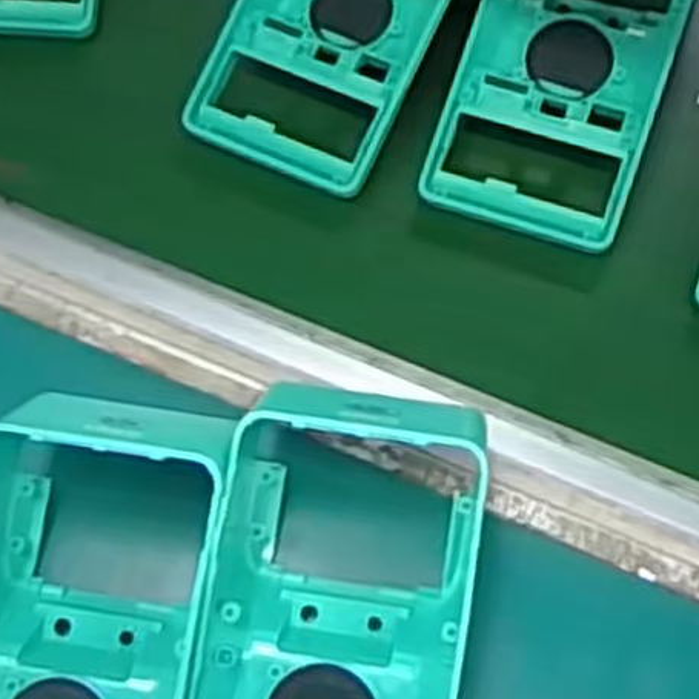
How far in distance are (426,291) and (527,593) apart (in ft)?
0.464

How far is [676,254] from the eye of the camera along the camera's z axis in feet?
1.513

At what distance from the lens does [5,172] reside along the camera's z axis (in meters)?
0.495

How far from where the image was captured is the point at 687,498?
419 mm

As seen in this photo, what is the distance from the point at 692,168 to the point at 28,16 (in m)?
0.290

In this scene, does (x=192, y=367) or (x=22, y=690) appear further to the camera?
(x=192, y=367)

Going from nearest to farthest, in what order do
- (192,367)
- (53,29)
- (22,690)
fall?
(22,690)
(192,367)
(53,29)

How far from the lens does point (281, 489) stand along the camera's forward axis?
0.409 m

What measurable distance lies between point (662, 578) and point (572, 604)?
0.119 ft

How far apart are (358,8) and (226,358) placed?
0.167m

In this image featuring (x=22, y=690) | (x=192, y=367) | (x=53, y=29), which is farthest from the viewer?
(x=53, y=29)

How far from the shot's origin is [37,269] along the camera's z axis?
1.520ft

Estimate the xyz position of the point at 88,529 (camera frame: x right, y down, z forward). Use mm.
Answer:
(-93, 65, 420)

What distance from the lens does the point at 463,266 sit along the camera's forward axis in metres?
0.477

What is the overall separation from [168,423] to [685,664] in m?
0.188

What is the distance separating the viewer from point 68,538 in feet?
1.362

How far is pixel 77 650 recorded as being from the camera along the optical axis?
38.5cm

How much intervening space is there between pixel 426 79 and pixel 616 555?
0.206 metres

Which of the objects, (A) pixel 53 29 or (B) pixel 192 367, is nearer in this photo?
(B) pixel 192 367

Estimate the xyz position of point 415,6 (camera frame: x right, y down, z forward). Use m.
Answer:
(0.028, -0.142, 0.502)

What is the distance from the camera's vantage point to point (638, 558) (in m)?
0.405

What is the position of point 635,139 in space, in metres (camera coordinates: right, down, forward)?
(0.113, -0.082, 0.468)
